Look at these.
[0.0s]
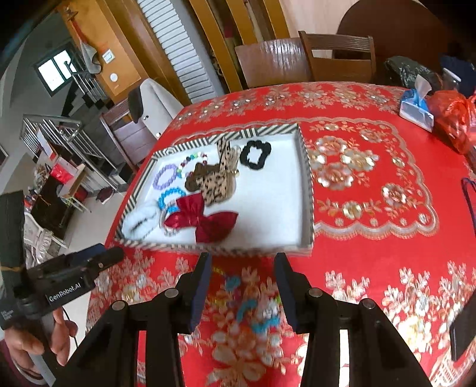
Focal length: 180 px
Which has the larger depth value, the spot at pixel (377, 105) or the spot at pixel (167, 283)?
The spot at pixel (377, 105).

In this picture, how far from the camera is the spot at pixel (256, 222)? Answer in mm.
252 mm.

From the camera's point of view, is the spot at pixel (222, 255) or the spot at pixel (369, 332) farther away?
The spot at pixel (222, 255).

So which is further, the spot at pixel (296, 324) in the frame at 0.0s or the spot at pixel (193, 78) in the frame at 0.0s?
The spot at pixel (193, 78) in the frame at 0.0s.

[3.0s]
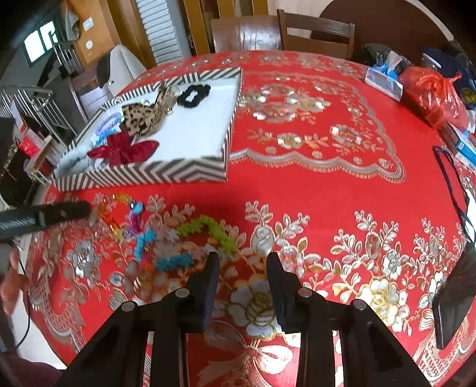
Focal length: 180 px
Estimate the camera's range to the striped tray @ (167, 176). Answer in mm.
168 mm.

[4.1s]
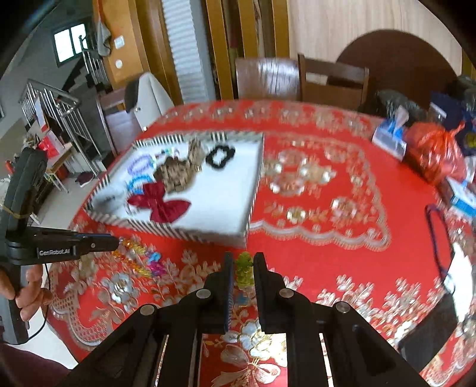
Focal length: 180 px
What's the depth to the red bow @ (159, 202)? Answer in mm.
276 mm.

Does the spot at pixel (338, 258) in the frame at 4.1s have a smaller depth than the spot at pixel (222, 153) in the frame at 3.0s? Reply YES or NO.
NO.

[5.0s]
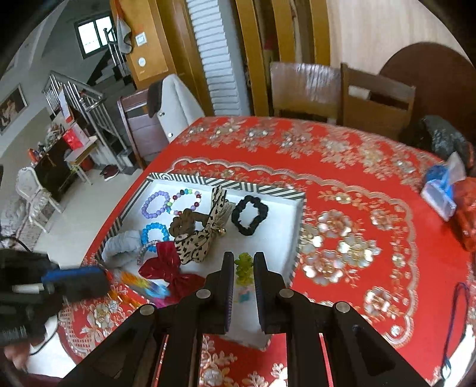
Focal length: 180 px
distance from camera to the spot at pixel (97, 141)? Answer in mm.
1741 mm.

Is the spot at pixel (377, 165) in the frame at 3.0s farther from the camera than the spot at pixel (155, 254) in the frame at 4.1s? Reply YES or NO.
NO.

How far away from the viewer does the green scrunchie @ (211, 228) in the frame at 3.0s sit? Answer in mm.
152 mm.

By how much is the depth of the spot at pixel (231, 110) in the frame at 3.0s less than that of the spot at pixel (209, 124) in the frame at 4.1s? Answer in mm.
235 mm.

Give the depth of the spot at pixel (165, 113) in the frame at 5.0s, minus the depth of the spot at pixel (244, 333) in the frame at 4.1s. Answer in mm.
589 mm.

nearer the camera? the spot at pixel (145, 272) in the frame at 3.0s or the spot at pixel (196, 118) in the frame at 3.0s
The spot at pixel (145, 272) in the frame at 3.0s.

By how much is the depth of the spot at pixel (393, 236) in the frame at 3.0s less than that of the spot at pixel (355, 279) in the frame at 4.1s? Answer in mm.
60 mm.

